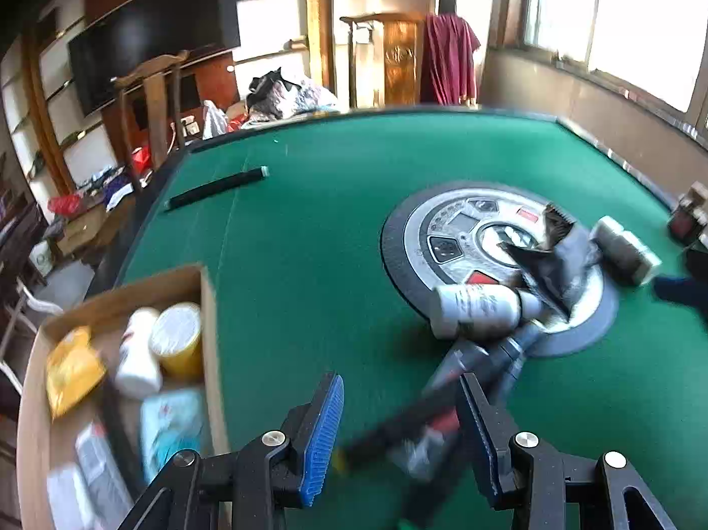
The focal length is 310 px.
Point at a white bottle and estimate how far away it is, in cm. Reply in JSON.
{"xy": [478, 312], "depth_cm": 18.4}
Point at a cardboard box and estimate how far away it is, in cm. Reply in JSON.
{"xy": [184, 280], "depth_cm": 19.6}
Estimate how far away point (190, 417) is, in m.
0.14
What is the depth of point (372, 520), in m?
0.14
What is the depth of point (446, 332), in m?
0.19
